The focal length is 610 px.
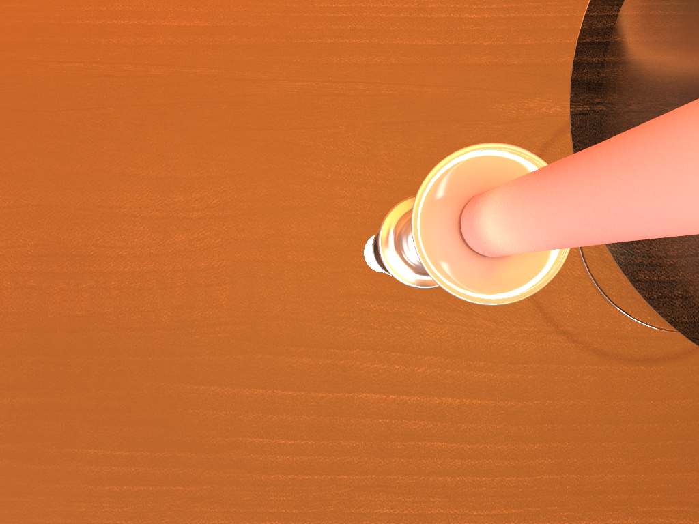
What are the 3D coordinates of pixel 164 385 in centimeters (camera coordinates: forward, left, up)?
(28, 9, -6)

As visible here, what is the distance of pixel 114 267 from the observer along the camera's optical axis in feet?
0.92

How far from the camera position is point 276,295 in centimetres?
28

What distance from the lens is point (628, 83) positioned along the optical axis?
0.92 feet

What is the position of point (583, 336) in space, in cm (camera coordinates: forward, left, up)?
(28, -11, -3)

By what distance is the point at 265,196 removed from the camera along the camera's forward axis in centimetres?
28

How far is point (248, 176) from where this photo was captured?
0.28m

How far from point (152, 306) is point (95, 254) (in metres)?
0.04

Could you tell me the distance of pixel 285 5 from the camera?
0.93 feet

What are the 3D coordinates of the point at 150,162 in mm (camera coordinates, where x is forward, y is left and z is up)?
(282, 93, 47)

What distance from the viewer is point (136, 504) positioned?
0.28 m

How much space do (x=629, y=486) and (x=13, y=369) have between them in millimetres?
292

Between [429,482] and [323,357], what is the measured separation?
8cm

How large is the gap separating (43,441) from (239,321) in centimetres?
11

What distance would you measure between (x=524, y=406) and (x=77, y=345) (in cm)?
21

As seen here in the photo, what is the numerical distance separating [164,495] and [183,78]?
0.19 metres

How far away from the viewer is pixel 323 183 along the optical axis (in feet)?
0.92

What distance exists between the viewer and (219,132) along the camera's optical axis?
281mm
